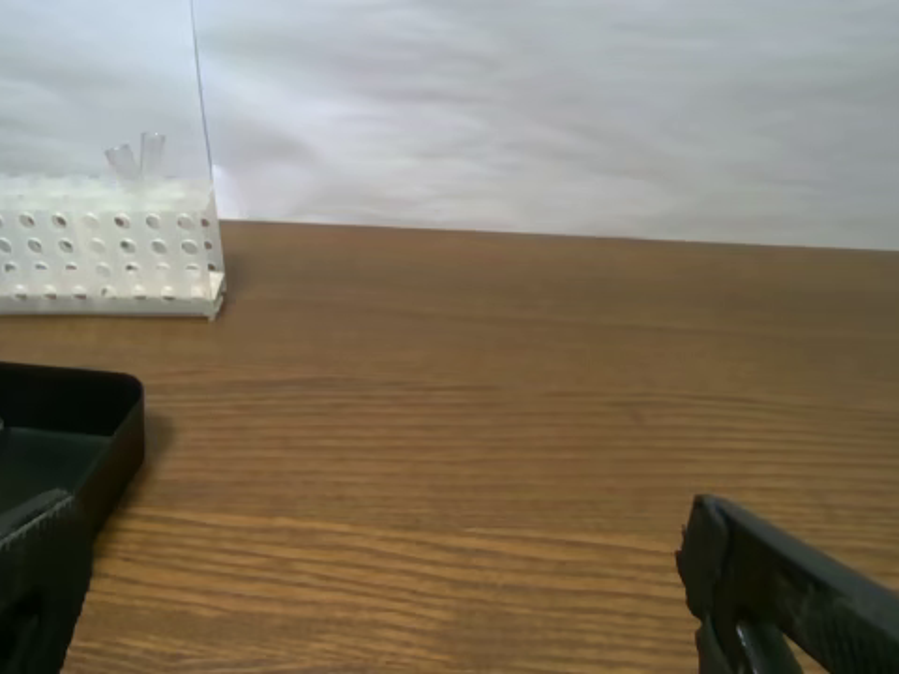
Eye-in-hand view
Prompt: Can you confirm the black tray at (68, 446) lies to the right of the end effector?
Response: No

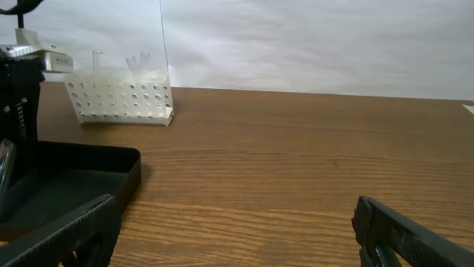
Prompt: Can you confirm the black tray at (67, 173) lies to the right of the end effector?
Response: No

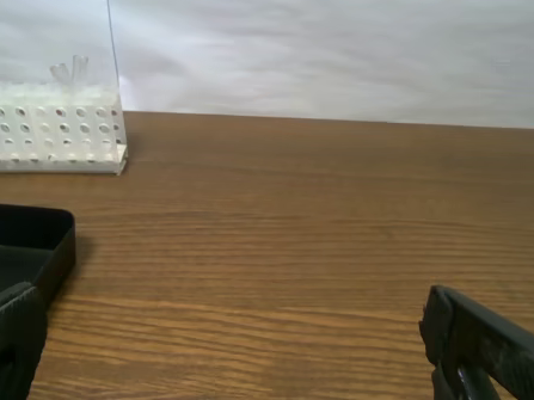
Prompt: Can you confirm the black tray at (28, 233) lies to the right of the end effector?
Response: No

